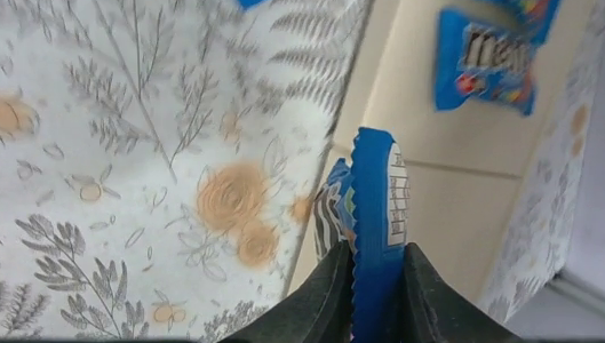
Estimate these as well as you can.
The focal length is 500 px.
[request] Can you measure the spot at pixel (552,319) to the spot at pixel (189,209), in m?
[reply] They're about 0.628 m apart.
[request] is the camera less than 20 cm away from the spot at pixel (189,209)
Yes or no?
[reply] no
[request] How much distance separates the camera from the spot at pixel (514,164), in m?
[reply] Approximately 0.433 m.
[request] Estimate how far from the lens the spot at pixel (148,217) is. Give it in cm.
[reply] It's 27.2 cm away.
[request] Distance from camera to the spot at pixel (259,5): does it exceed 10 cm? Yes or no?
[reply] yes
